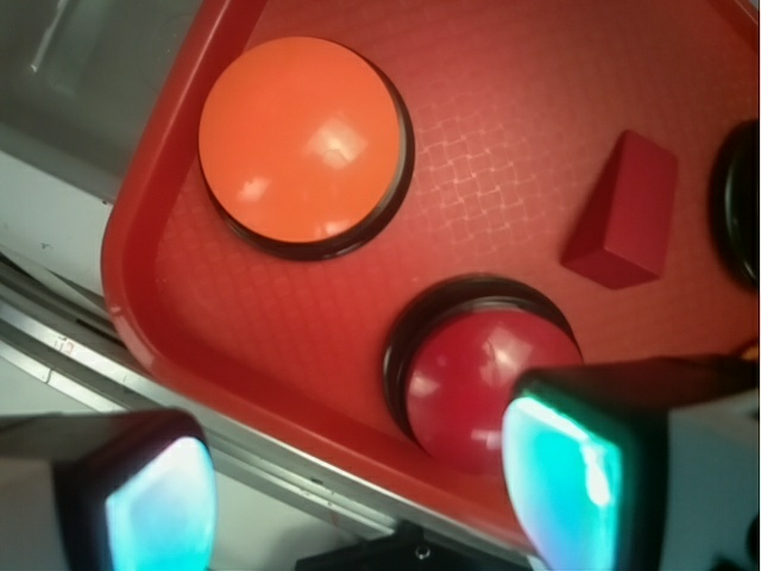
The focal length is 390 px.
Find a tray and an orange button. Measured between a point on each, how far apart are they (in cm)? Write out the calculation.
Tray: pixel (521, 92), depth ≈ 16.2 cm
Orange button: pixel (304, 137), depth ≈ 13.2 cm
Gap across the image ≈ 9.3 cm
Depth gap = 16.2 - 13.2 = 3.0 cm
Total distance = sqrt(gap across the image^2 + depth gap^2) = sqrt(9.3^2 + 3.0^2) = 9.8 cm
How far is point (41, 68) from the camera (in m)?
0.201
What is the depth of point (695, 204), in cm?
16.9
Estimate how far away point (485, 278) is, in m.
0.162
